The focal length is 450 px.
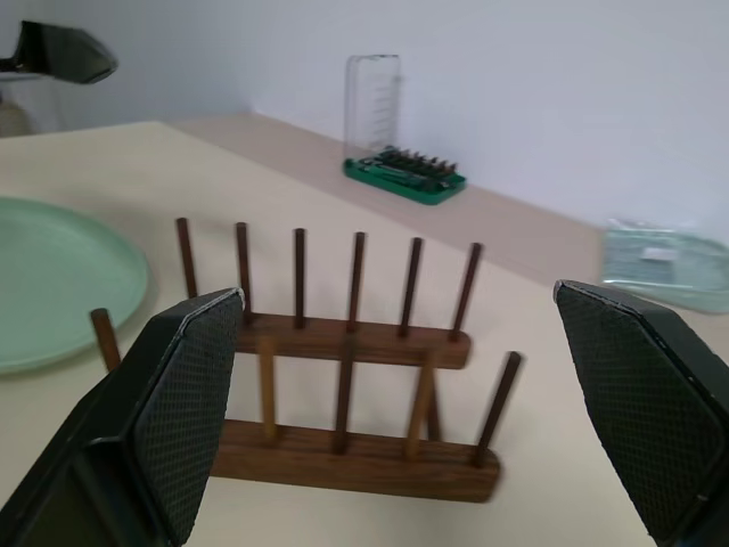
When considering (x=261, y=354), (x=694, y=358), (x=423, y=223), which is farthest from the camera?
(x=423, y=223)

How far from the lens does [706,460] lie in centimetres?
6.1

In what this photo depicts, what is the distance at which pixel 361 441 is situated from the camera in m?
0.233

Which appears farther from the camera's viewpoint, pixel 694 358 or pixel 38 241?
pixel 38 241

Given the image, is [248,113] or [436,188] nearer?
[436,188]

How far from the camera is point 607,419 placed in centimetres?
8.2

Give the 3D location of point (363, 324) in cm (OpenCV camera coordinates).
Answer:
(0.4, 3.6, 32.3)

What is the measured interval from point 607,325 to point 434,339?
233mm

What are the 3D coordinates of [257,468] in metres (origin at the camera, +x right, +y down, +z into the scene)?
(-0.051, 0.098, 0.226)

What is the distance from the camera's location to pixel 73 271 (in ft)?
1.196

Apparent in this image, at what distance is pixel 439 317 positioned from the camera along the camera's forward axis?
1.198 feet

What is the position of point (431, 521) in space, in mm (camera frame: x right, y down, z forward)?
(36, 123, 223)

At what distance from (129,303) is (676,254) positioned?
1.705 ft

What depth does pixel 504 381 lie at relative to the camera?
191 millimetres

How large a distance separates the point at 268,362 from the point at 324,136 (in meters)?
0.668

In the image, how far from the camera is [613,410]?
0.081 metres

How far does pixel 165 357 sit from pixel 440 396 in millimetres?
250

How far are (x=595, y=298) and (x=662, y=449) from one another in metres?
0.029

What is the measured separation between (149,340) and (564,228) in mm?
562

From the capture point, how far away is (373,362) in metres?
0.315

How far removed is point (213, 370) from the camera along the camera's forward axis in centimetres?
8.3

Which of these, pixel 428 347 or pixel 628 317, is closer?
pixel 628 317

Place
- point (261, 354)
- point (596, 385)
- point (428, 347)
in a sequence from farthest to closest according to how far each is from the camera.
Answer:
point (428, 347) → point (261, 354) → point (596, 385)
